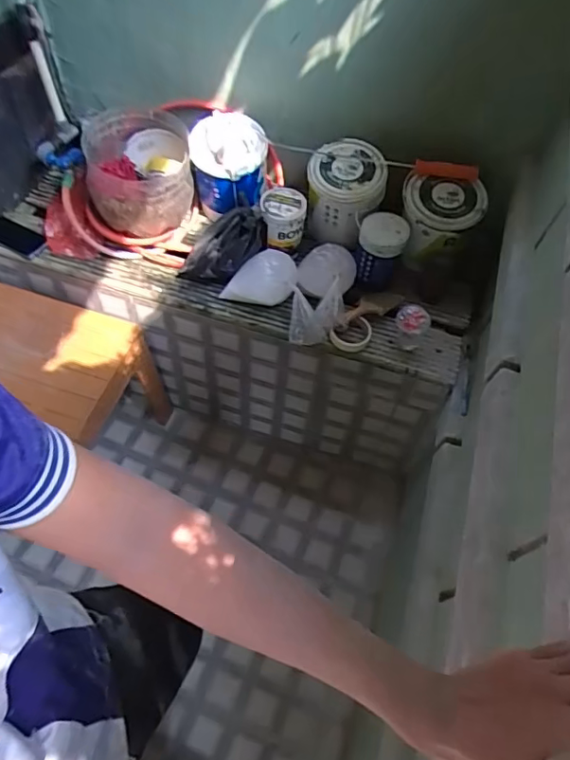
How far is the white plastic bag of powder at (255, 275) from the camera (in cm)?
124.1
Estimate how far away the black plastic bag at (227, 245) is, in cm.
124.3
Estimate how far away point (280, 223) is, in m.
1.222
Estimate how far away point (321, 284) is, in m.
1.171
